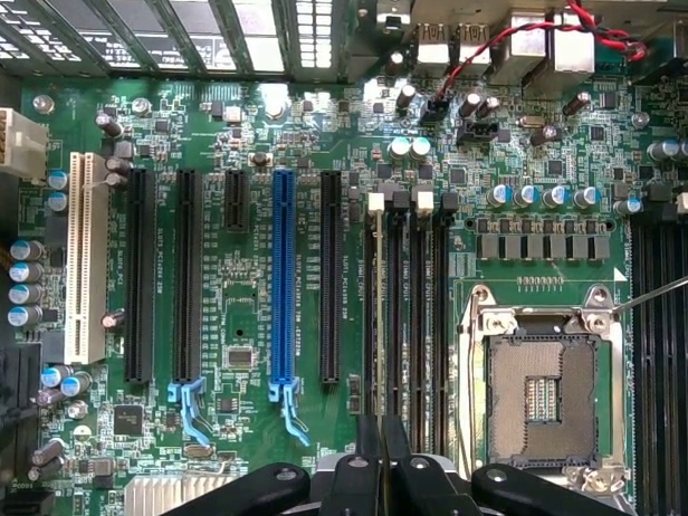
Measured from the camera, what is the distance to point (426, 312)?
196 mm

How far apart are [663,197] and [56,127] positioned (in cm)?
27.5

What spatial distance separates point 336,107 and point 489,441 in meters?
0.166

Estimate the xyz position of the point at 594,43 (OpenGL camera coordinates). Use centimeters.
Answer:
(11.2, 9.6, -19.4)

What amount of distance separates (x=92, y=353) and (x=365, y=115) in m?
0.155

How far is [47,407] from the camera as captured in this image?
0.186 metres

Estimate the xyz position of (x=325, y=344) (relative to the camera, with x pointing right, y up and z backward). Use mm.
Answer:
(-8, -38, -192)

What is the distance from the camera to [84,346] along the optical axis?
6.92 inches

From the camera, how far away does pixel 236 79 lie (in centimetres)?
19.8

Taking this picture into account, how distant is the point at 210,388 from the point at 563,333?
0.160 m

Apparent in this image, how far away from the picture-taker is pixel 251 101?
19.9cm

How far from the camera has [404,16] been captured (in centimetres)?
17.6

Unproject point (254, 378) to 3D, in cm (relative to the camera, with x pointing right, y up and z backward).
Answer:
(-3.9, -5.3, -19.2)

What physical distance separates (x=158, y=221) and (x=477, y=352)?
15.3cm

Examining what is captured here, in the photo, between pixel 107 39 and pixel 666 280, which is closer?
pixel 107 39

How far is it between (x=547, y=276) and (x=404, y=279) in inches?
2.63

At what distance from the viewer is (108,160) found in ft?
0.612

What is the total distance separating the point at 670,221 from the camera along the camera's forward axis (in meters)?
0.188

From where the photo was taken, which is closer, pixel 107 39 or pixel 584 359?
pixel 107 39

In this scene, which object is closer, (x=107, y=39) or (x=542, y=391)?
(x=107, y=39)

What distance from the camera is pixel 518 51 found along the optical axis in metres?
0.177
